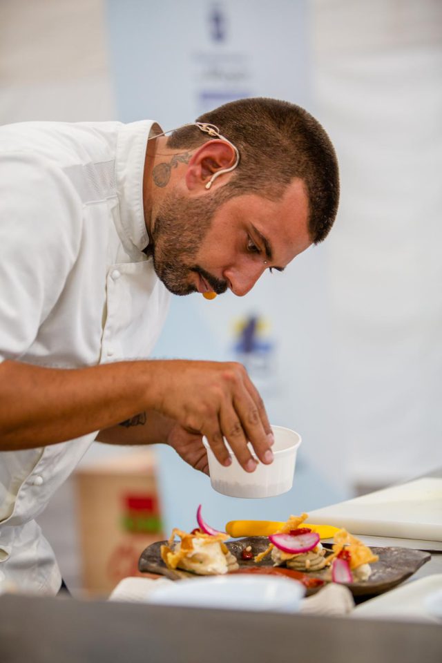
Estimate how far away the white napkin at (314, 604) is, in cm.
162.0
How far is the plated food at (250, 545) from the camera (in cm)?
175.4
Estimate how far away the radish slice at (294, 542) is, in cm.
176.8
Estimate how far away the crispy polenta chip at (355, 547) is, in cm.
174.8
